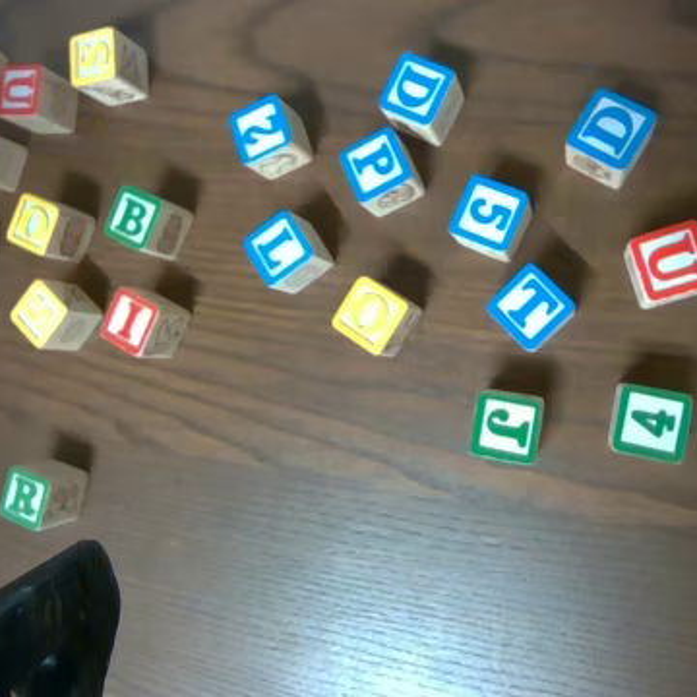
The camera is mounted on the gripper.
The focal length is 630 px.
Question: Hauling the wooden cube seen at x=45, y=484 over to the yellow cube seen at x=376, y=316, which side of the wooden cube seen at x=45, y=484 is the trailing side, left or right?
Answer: left

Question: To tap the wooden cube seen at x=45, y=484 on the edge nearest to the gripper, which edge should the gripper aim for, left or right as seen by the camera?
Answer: right

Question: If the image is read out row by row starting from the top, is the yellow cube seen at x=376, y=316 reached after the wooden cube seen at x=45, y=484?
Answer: no

